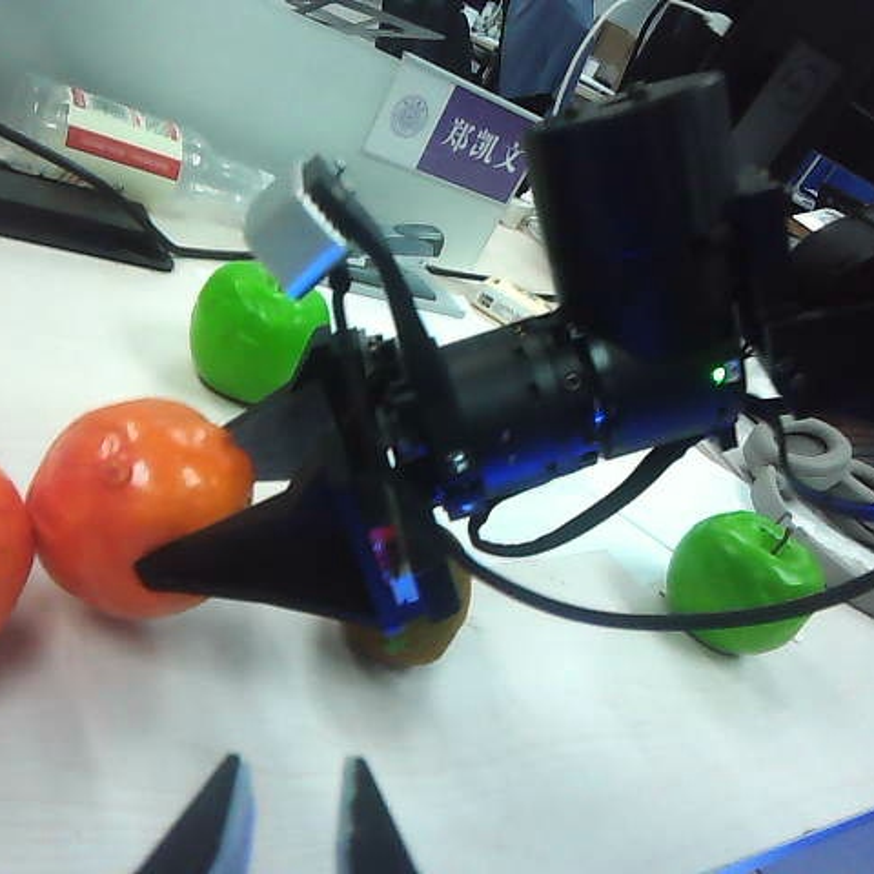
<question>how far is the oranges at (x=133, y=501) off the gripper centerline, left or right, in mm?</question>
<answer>left: 68</answer>
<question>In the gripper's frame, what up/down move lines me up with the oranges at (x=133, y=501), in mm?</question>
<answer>down: 63</answer>
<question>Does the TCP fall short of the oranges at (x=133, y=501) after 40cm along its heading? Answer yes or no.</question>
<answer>No</answer>
